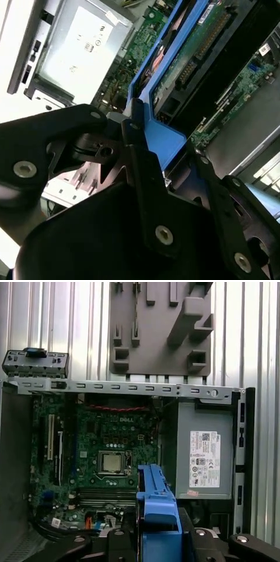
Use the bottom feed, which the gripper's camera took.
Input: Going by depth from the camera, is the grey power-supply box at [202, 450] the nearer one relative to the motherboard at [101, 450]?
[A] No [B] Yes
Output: [B]
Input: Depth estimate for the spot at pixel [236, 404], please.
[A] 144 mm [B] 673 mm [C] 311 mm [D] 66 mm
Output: [C]
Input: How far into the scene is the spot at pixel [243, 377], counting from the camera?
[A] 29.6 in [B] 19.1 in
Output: [B]
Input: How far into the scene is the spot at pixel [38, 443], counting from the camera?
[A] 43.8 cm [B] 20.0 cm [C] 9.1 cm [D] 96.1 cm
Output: [A]
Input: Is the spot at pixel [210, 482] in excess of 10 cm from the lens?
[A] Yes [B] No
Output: [A]
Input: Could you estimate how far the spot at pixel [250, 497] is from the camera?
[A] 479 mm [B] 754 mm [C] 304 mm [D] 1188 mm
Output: [C]
